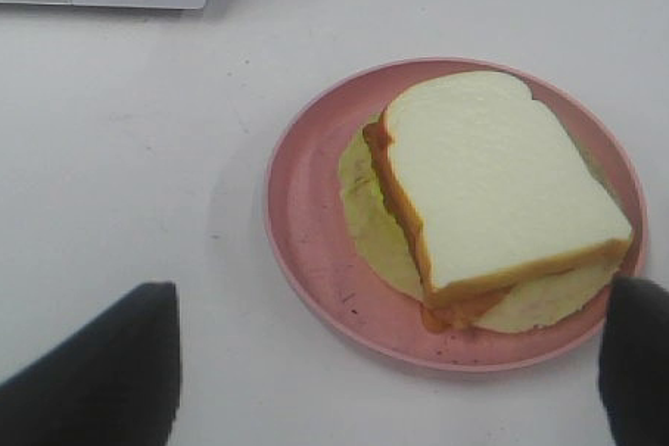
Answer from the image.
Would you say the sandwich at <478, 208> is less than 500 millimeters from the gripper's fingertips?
yes

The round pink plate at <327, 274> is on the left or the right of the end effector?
left

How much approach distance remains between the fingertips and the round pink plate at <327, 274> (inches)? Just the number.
9.5

